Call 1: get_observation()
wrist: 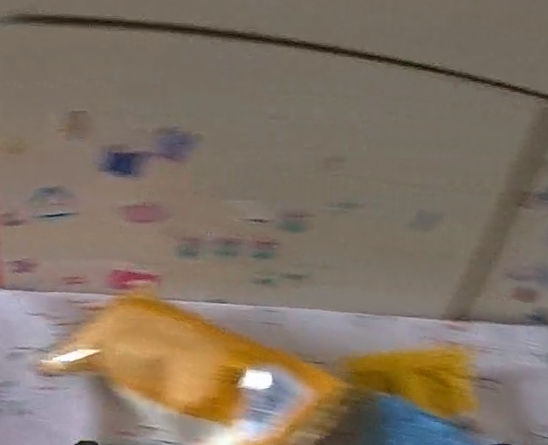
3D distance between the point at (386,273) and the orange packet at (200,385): 0.140 m
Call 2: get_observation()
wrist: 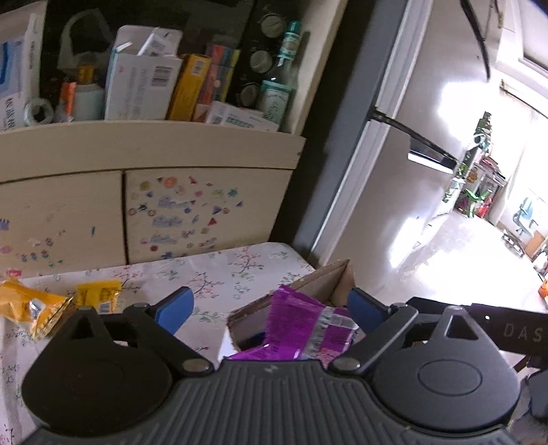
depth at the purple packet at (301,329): 0.181 m
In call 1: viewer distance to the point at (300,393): 0.244 m
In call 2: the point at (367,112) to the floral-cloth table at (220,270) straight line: 0.355 m
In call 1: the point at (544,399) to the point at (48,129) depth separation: 0.053 m
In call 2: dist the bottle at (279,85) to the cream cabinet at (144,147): 0.224 m
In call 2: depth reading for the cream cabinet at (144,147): 0.259 m
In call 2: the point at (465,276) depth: 1.599 m
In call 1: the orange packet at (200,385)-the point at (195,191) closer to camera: The orange packet at (200,385)
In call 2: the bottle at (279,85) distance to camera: 0.350 m
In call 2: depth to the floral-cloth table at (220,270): 0.382 m
